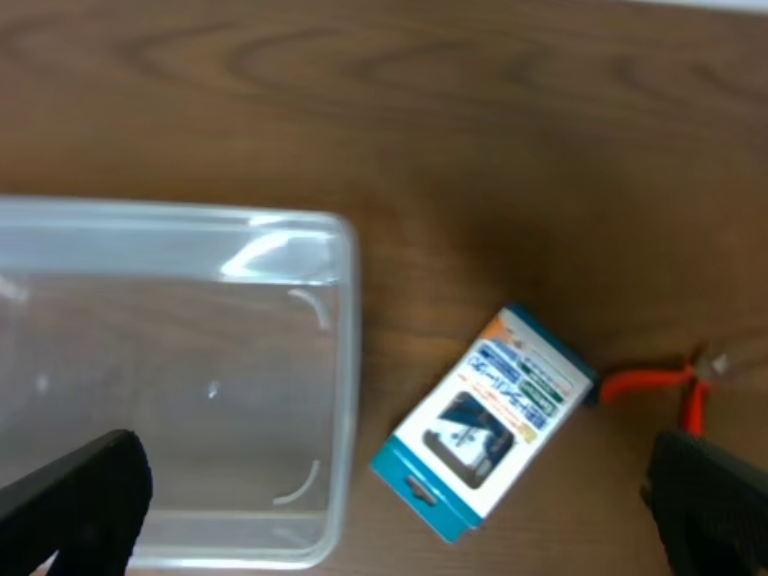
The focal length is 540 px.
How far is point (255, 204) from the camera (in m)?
0.417
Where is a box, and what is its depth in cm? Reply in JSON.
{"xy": [456, 453], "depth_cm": 34.3}
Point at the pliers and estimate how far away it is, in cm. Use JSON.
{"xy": [709, 364], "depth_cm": 38.5}
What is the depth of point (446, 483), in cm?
33.7
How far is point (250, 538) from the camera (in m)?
0.344
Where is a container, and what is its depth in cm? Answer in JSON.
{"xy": [76, 318], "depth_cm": 38.3}
